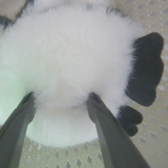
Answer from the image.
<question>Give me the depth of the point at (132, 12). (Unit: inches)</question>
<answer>6.4 in.</answer>
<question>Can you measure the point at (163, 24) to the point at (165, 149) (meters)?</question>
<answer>0.130 m.</answer>
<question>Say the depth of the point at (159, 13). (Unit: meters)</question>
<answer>0.133 m.</answer>
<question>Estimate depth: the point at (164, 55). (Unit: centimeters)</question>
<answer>14.5 cm.</answer>
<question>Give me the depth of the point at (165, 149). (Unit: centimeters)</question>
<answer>12.5 cm.</answer>
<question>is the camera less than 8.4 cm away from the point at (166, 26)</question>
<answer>No.</answer>
